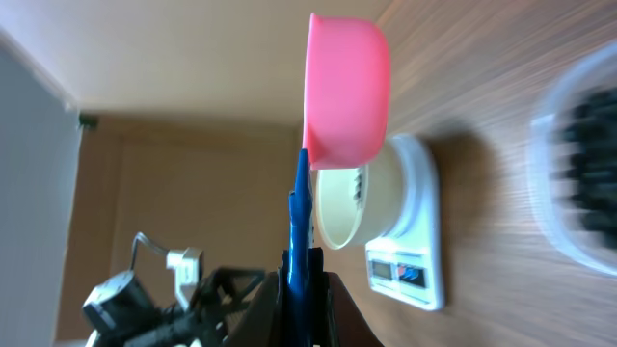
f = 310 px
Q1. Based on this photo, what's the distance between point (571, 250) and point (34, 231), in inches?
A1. About 54.1 in.

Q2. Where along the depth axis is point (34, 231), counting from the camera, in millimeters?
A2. About 1036 mm.

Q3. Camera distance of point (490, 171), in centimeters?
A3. Roughly 30.6 cm from the viewpoint.

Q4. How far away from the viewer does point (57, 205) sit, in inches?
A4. 43.6 in.

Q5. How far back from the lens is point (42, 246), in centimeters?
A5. It's 105.9 cm away.

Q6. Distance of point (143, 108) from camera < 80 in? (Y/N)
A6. Y

